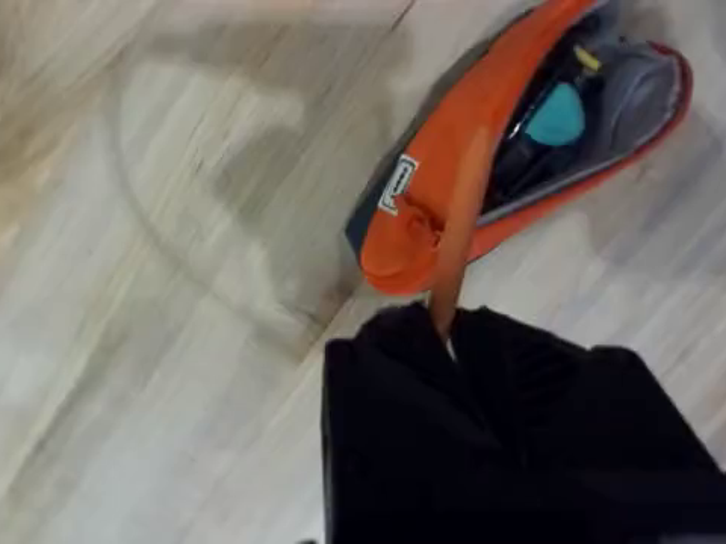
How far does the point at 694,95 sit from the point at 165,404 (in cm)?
45.5

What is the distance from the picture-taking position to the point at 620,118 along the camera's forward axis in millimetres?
359

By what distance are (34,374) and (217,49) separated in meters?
0.28

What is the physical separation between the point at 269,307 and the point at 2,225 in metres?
0.20

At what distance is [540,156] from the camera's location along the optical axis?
0.39m

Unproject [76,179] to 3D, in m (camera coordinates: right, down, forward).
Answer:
(-0.203, -0.066, 0.376)

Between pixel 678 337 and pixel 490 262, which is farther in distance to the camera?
pixel 678 337

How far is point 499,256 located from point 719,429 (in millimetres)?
249

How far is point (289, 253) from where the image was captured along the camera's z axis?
40.7 centimetres

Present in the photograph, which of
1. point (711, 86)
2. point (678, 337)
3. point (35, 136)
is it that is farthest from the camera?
point (678, 337)

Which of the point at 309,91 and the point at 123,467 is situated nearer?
the point at 309,91

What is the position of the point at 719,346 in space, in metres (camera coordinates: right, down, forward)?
(0.285, 0.060, 0.468)

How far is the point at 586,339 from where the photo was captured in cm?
45.3

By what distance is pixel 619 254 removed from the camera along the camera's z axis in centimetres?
43.9

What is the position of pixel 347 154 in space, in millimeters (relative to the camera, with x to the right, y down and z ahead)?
(-12, -84, 395)

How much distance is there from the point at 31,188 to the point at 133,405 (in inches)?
7.13

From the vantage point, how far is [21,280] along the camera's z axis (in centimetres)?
38.8

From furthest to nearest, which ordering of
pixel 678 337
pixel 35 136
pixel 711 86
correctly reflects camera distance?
pixel 678 337
pixel 711 86
pixel 35 136

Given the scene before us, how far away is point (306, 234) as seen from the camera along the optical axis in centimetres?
40.6

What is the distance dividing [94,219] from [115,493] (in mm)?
228

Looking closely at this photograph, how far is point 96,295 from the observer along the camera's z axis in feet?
1.30

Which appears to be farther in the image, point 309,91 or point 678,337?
point 678,337

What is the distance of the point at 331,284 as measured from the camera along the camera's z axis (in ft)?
1.37
